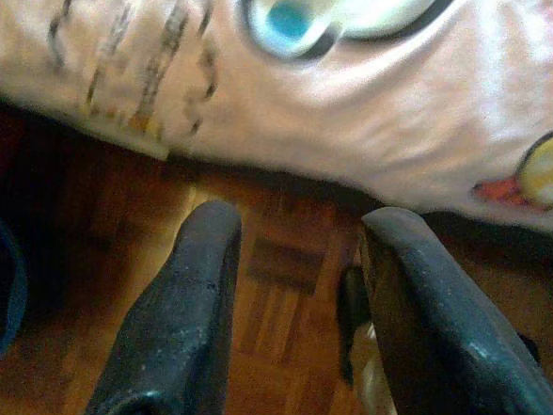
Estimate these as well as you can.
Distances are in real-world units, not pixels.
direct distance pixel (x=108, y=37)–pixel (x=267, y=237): 47.4 centimeters
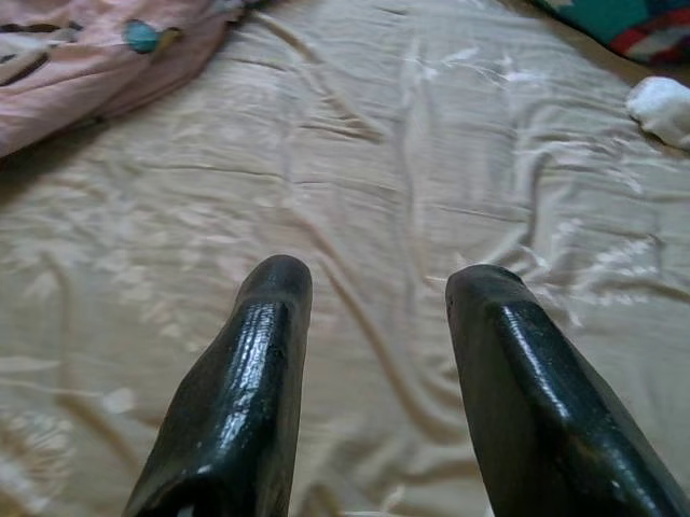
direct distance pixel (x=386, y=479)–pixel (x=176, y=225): 30.0 centimeters
